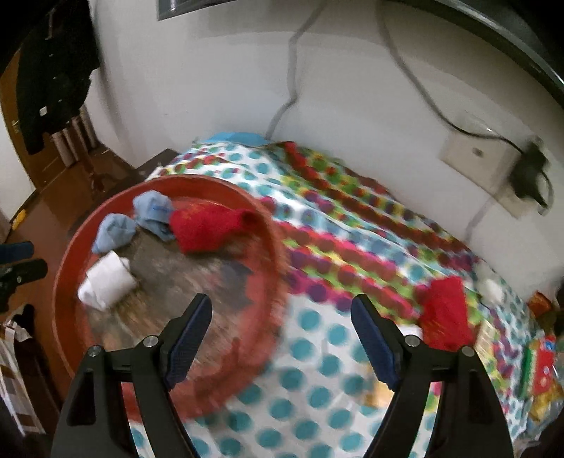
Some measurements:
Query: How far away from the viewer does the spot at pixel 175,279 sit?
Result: 9.4 inches
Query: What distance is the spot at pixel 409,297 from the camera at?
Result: 9.3 inches
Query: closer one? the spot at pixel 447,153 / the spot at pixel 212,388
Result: the spot at pixel 212,388
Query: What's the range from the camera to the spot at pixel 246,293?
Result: 9.3 inches
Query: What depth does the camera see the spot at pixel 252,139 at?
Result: 14.5 inches
